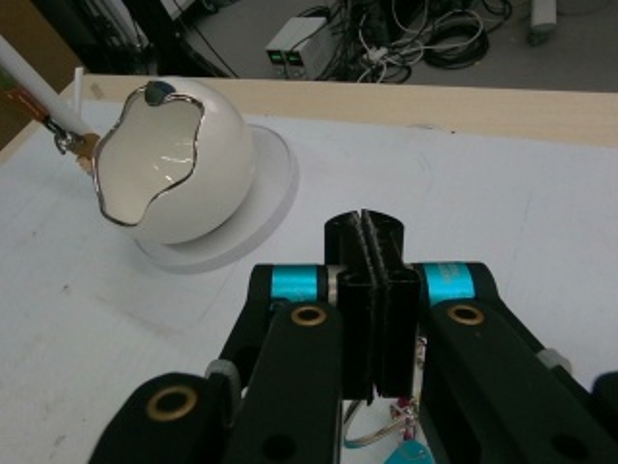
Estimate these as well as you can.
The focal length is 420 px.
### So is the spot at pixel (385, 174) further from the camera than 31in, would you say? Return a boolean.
False

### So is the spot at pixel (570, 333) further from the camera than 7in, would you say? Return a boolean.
True

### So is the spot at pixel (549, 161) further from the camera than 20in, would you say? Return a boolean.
False

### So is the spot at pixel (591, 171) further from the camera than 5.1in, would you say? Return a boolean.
True

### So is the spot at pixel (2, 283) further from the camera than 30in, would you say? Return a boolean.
False

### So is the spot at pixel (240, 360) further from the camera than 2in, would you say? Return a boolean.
True

